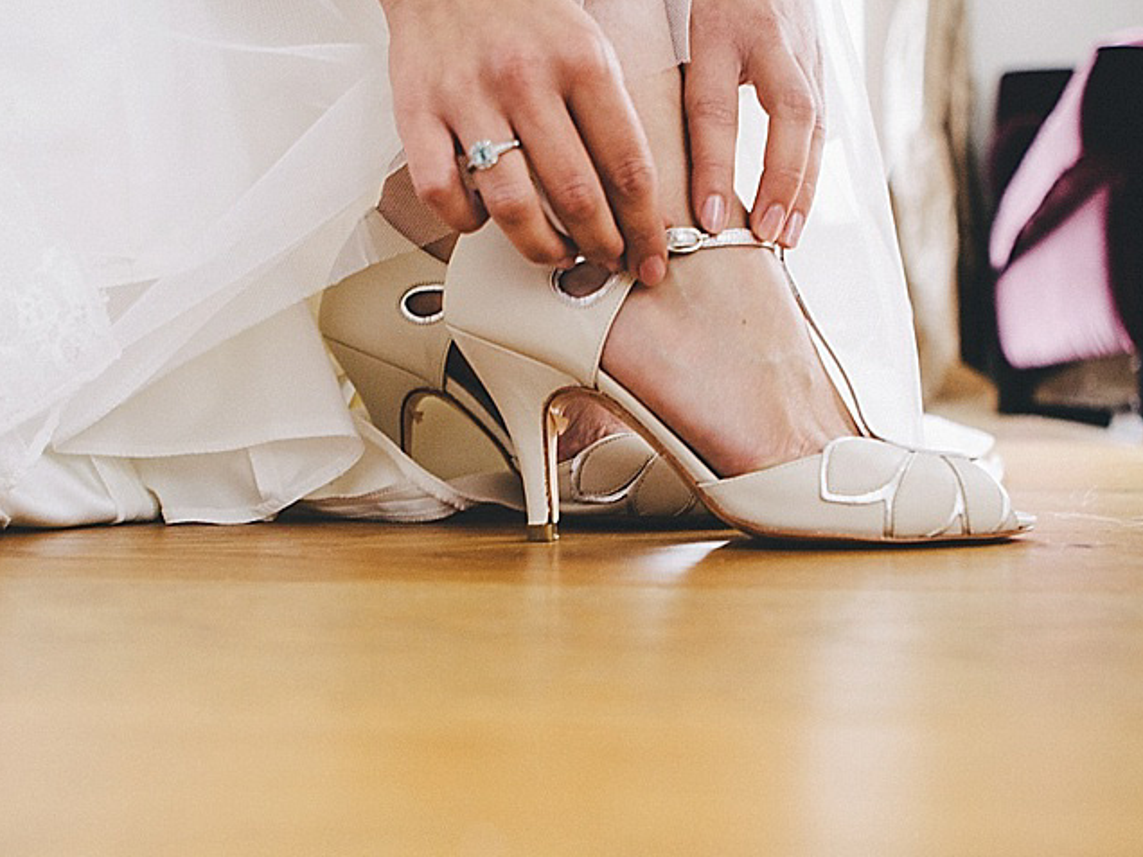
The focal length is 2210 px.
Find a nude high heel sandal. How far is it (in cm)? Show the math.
Position in the image: (753, 503)
Endpoints: (446, 304), (1007, 536)
Apparent size = sqrt((1007 - 446)^2 + (536 - 304)^2) = 607 px
Actual size ≈ 24.0 cm
Distance = focal length * actual size / apparent size = 2210 * 24.0 / 607 = 87.4 cm
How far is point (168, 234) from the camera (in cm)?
90.5
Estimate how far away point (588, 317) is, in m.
0.88
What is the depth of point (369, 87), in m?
0.93
